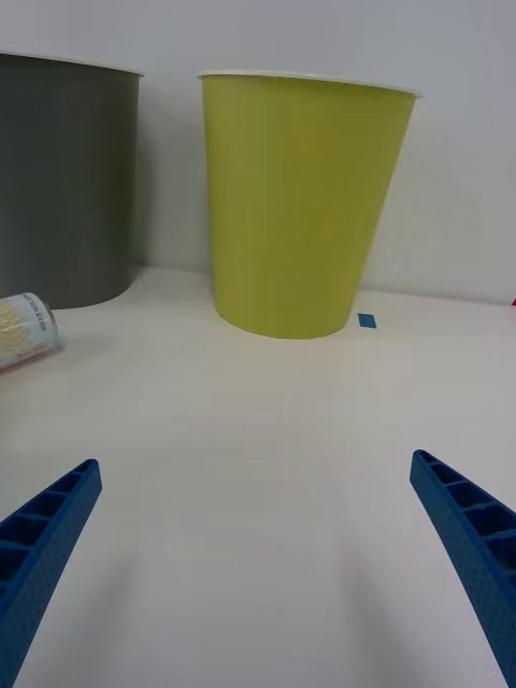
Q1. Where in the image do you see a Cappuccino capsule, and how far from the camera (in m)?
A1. not visible

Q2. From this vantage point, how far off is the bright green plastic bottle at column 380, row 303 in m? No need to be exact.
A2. not in frame

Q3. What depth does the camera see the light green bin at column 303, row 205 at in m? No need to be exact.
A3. 0.36

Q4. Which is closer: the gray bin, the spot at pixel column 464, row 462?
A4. spot at pixel column 464, row 462

